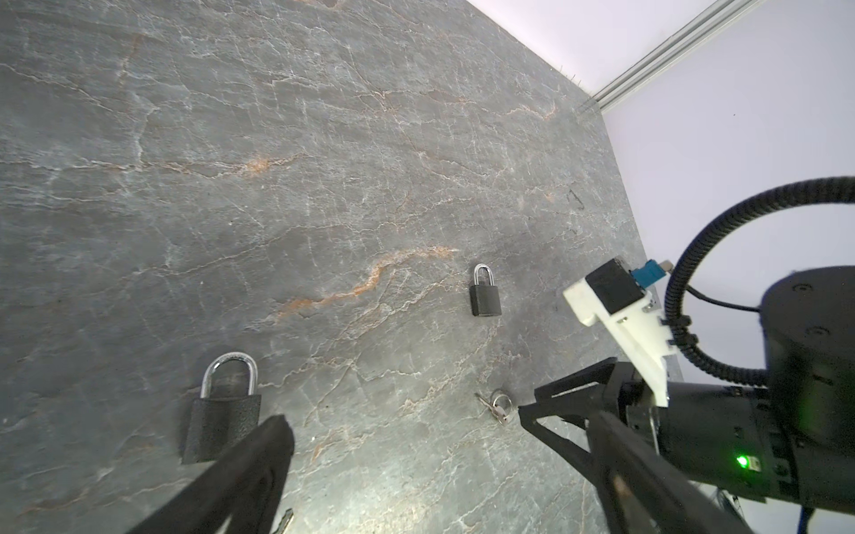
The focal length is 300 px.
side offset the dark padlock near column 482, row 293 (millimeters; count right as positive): 52
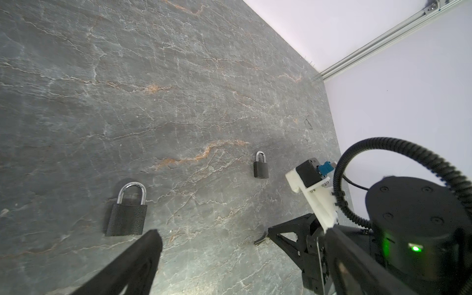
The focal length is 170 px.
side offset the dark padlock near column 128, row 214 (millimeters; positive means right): -113
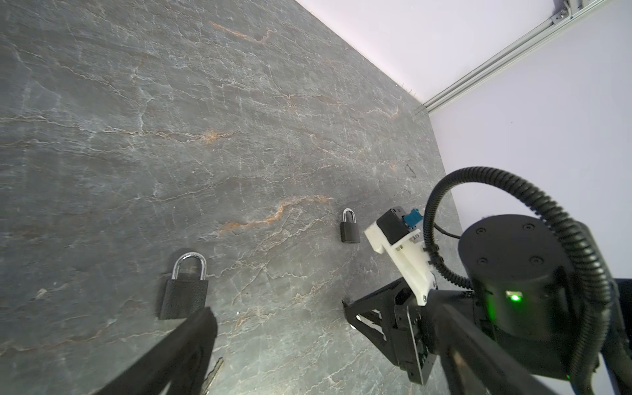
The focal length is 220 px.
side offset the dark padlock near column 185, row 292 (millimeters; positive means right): -112
